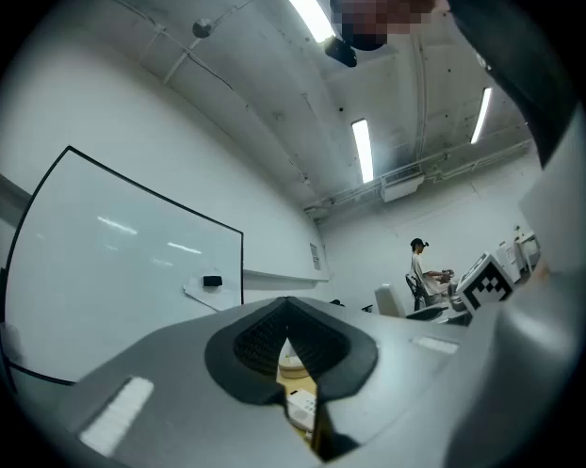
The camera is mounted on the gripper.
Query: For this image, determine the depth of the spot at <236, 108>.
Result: Approximately 1.453 meters
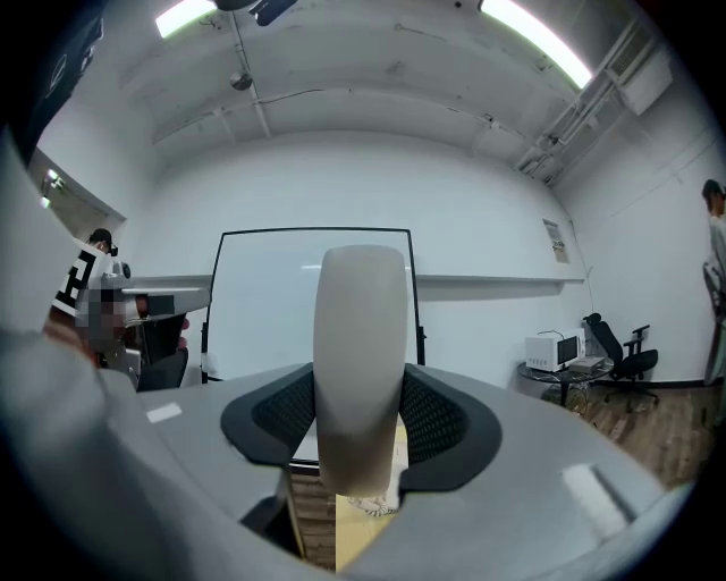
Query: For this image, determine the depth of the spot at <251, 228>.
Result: Approximately 1.160 meters
